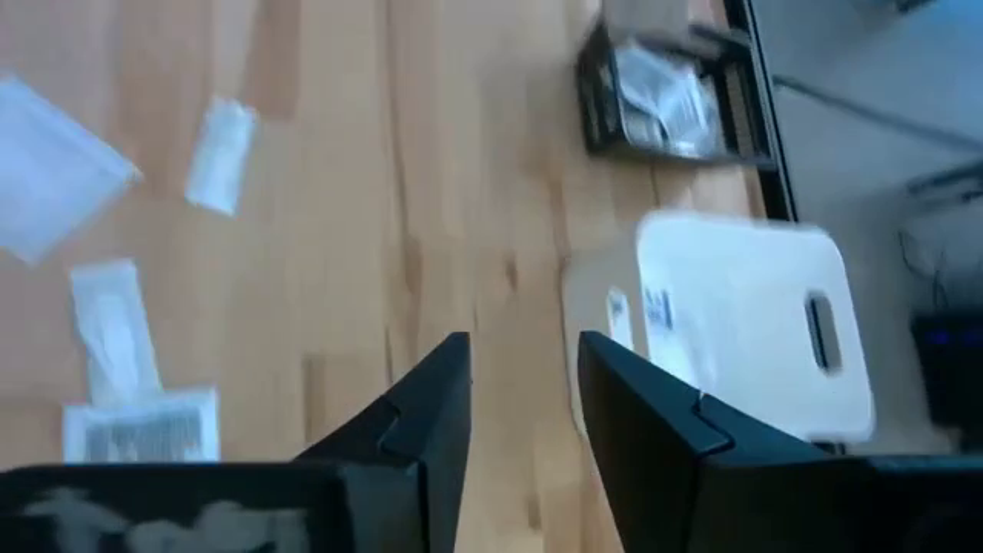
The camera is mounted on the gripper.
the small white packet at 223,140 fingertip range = 226 millimetres
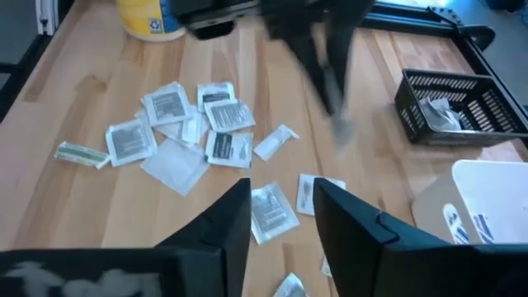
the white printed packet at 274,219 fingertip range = 192 millimetres
